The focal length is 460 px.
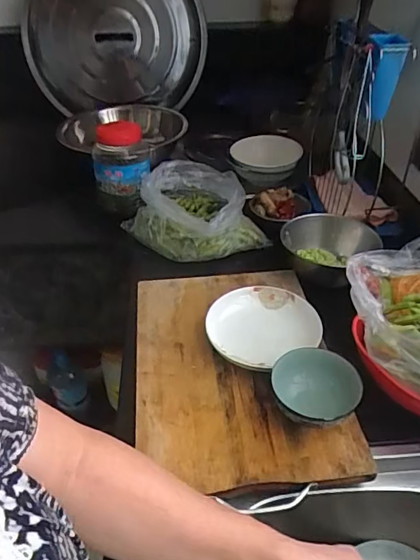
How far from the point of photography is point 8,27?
122.3 cm

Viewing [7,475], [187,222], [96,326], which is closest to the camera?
[7,475]

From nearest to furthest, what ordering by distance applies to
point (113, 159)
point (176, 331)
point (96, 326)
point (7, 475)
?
point (7, 475) < point (176, 331) < point (113, 159) < point (96, 326)

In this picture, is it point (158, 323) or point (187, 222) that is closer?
point (158, 323)

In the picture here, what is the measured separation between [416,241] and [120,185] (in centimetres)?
58.5

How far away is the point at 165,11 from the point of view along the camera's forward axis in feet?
3.787

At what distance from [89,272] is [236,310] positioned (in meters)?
0.443

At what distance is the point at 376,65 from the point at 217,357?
54.5cm

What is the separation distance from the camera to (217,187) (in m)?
0.973

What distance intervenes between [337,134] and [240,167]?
0.756 feet

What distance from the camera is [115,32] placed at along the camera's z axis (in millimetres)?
1203

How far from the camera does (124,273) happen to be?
1.008 meters

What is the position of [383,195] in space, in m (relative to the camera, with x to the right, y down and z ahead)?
(0.370, -0.181, 0.989)

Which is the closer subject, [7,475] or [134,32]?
[7,475]

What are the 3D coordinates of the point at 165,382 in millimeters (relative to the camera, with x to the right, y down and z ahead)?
(-62, 143, 645)

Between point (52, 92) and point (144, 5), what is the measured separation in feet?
1.120

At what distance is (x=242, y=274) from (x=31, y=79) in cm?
89.5

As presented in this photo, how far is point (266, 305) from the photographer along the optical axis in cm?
75.5

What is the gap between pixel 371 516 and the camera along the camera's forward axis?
67.4 cm

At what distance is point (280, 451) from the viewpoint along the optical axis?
0.575m

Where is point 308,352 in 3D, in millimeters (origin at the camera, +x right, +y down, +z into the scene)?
(132, 98, 623)

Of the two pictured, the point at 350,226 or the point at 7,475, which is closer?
the point at 7,475

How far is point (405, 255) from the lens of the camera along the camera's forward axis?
0.675m
